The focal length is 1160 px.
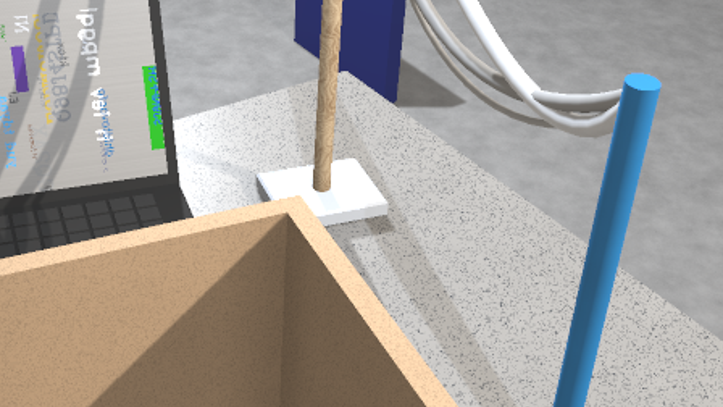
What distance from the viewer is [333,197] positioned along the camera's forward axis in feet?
3.110

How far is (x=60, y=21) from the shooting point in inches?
35.36

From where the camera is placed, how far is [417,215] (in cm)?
96.2

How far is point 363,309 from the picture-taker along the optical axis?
51.7cm

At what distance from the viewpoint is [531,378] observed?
81.1 centimetres

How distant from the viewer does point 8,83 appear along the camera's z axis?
0.893m

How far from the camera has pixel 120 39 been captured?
917 mm

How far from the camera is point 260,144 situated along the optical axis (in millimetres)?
1035
